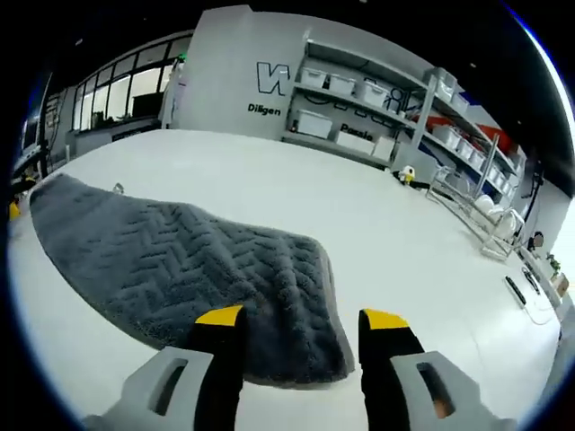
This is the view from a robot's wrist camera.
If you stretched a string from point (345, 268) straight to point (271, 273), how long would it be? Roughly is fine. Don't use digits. ten centimetres
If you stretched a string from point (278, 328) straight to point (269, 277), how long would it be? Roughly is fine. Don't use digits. five centimetres
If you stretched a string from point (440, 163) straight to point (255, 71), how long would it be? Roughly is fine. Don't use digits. three hundred fifteen centimetres
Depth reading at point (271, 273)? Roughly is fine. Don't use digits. sixteen centimetres
